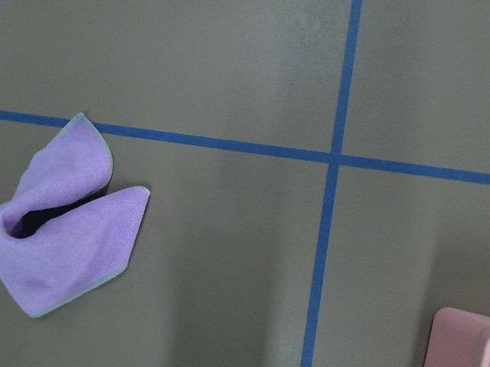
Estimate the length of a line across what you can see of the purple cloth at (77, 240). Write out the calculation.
True span ≈ 14.0 cm
Edge pixels: (22, 176), (110, 278)
Apparent span = √((110 - 22)² + (278 - 176)²) = 135 px
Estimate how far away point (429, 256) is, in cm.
31.8
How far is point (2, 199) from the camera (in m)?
0.373
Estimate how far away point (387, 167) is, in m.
0.330
